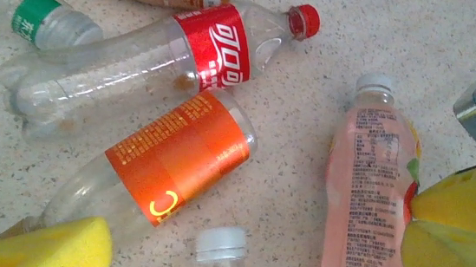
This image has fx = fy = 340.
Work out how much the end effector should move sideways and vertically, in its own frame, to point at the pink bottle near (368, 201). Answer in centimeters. right by 7.4, down by 7.9
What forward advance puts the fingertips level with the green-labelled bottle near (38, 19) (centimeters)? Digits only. 16.9
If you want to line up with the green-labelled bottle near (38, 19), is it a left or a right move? left
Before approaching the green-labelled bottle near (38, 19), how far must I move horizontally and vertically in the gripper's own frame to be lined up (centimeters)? left by 15.3, up by 2.5
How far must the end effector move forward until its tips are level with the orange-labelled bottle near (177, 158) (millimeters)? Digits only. 98
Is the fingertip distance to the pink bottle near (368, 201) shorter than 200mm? yes
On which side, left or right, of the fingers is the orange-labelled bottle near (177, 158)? left
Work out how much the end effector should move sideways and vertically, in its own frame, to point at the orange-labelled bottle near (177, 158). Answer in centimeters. left by 4.7, down by 4.2
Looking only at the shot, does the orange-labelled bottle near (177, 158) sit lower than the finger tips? no
